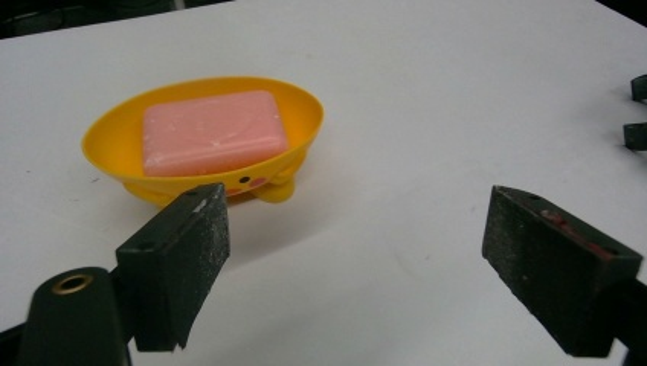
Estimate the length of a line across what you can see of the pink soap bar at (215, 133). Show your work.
Real size ≈ 7.2 cm
Edges: (143, 144), (280, 125)
Size in the image = √((280 - 143)² + (144 - 125)²) = 138 px
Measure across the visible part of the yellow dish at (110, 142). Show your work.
Real size ≈ 11.9 cm
Edges: (83, 146), (314, 137)
Size in the image = √((314 - 83)² + (146 - 137)²) = 231 px
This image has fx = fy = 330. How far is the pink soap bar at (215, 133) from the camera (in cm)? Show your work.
Distance from the camera = focal length × real size / size in the image = 330 × 7.2 / 138 = 17.2 cm
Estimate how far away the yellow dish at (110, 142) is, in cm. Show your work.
Distance from the camera = focal length × real size / size in the image = 330 × 11.9 / 231 = 17.0 cm
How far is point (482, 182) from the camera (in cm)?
24.7
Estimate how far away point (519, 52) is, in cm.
35.4
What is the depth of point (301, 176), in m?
0.235
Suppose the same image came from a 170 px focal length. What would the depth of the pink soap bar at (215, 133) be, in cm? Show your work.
Distance from the camera = focal length × real size / size in the image = 170 × 7.2 / 138 = 8.9 cm
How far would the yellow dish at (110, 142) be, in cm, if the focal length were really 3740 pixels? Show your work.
Distance from the camera = focal length × real size / size in the image = 3740 × 11.9 / 231 = 192.7 cm
